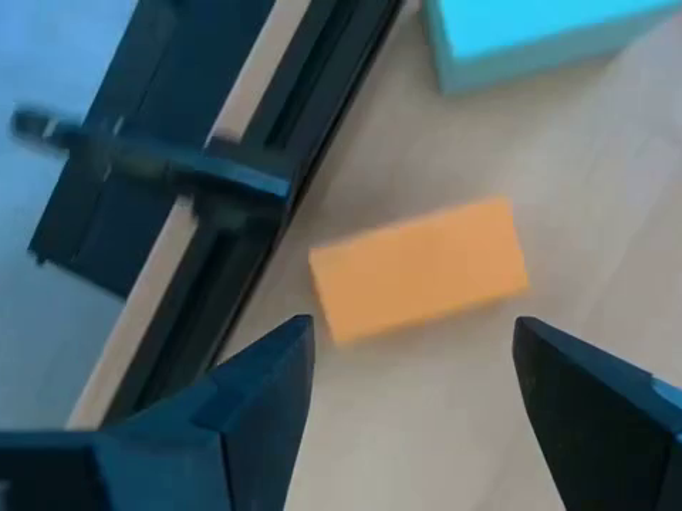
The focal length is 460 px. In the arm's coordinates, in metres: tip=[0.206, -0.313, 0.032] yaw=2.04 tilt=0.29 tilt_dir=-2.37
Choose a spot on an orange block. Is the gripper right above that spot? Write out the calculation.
Orange block: pixel (418, 270)
Spot straight below the gripper: (420, 311)
Offset right in the picture ≈ -0.001 m
Offset up in the picture ≈ 0.012 m
Picture right, in the arm's axes = (cos(yaw), sin(yaw)) = (cos(2.04), sin(2.04)) = (-0.452, 0.892)
Picture up, in the arm's axes = (-sin(yaw), cos(yaw)) = (-0.892, -0.452)
Move = offset right × picture right + offset up × picture up = -0.001 × (-0.452, 0.892) + 0.012 × (-0.892, -0.452) = (-0.010, -0.006) m
New position = tip + move = (0.206, -0.313) + (-0.010, -0.006) = (0.196, -0.319) m
Length of the move = √((-0.010)² + (-0.006)²) = 0.012 m
Lined up (within 0.02 m)? 0.012 < 0.02, so yes
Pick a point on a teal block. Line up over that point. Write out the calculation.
Teal block: pixel (533, 36)
Spot straight below the gripper: (420, 311)
Offset right in the picture ≈ 0.026 m
Offset up in the picture ≈ 0.072 m
Picture right, in the arm's axes = (cos(yaw), sin(yaw)) = (cos(2.04), sin(2.04)) = (-0.452, 0.892)
Picture up, in the arm's axes = (-sin(yaw), cos(yaw)) = (-0.892, -0.452)
Move = offset right × picture right + offset up × picture up = 0.026 × (-0.452, 0.892) + 0.072 × (-0.892, -0.452) = (-0.076, -0.009) m
New position = tip + move = (0.206, -0.313) + (-0.076, -0.009) = (0.130, -0.322) m
Length of the move = √((-0.076)² + (-0.009)²) = 0.077 m
Lined up before the move (within 0.02 m)? 0.077 ≥ 0.02, so no
